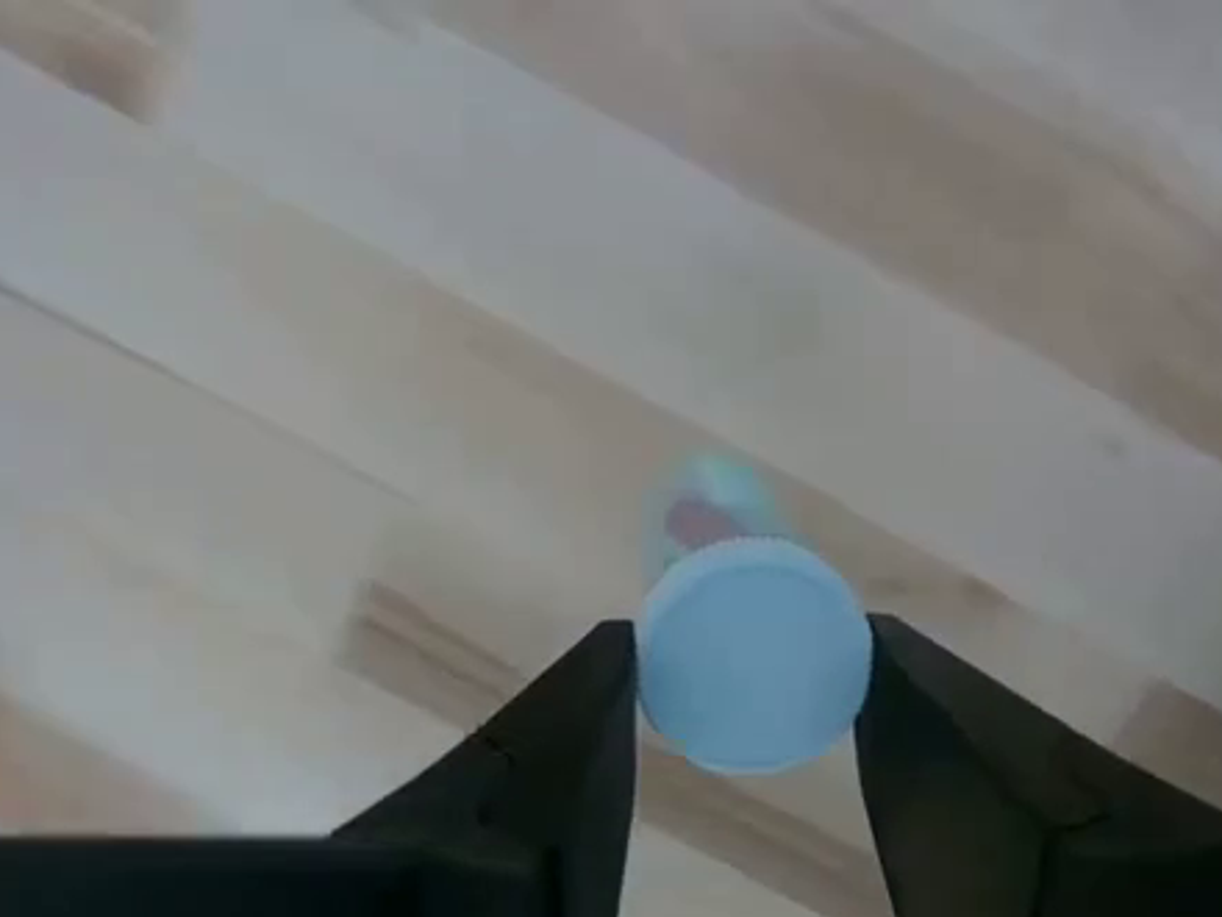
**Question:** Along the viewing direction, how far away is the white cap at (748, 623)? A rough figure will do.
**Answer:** Its depth is about 10 centimetres.

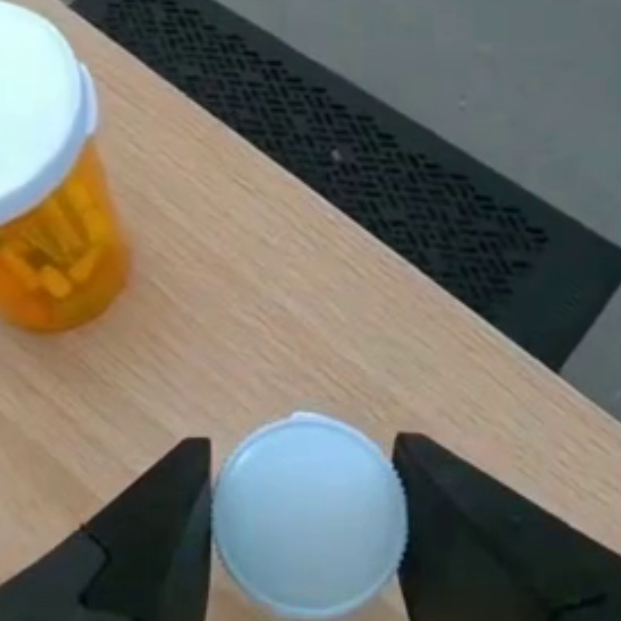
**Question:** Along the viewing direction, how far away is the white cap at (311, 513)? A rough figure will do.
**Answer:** Its depth is about 9 centimetres.

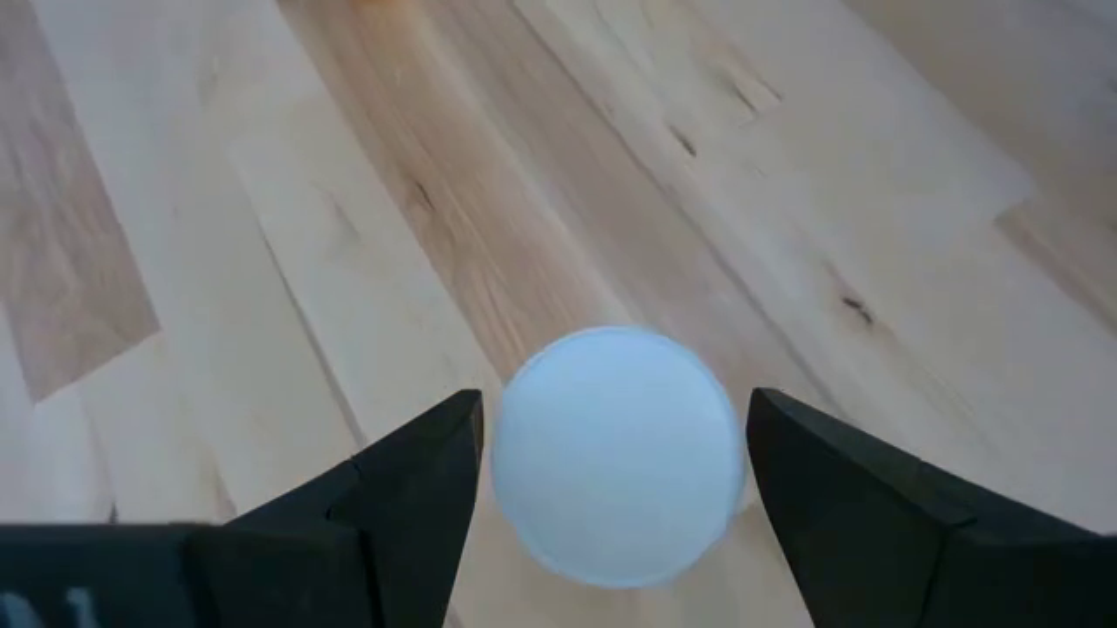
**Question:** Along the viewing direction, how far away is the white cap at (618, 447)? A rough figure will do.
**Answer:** Its depth is about 10 centimetres.

